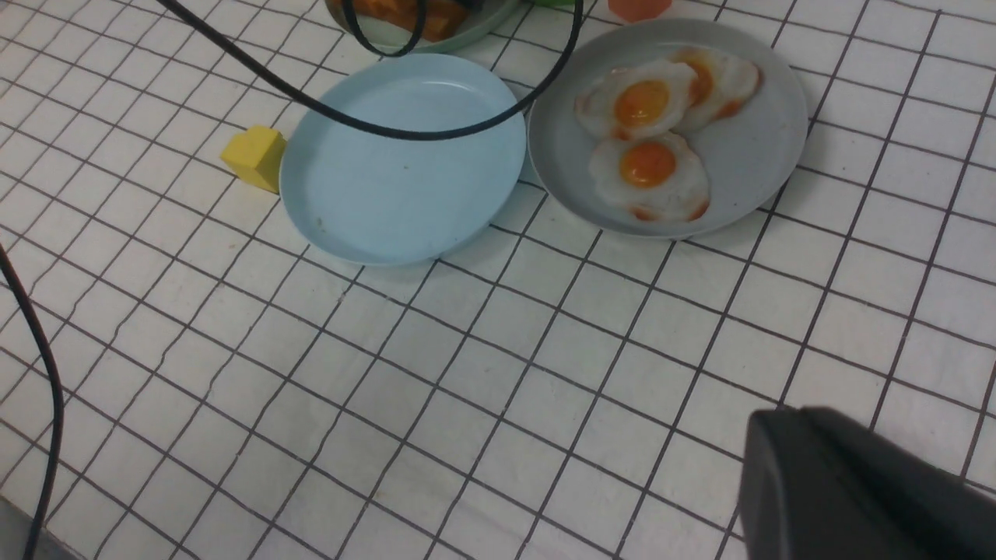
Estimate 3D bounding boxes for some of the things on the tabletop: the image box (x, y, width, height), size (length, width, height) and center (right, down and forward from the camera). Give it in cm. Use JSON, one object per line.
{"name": "yellow cube", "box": [221, 125, 65, 69], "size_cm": [3.9, 3.7, 3.5], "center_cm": [-18.1, -9.1, 55.1]}

